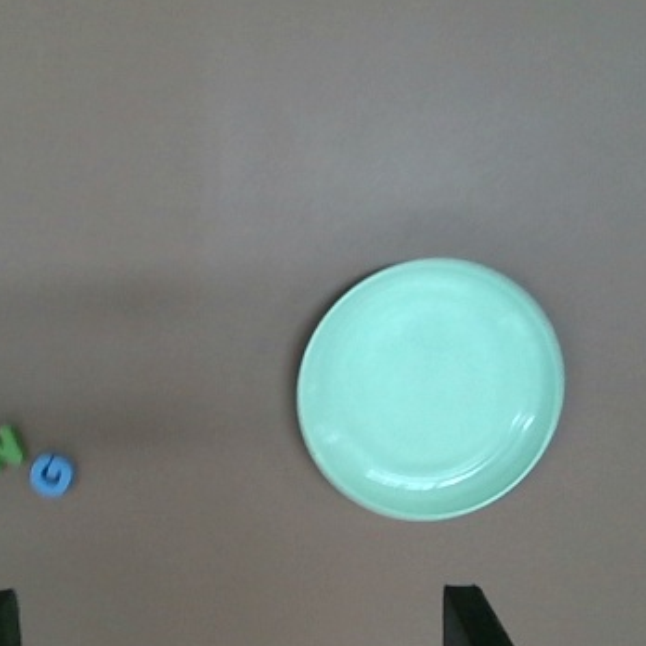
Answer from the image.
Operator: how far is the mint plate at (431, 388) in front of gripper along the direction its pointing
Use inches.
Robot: 15.4in forward.
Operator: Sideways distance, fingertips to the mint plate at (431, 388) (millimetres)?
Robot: It's 132mm to the right.
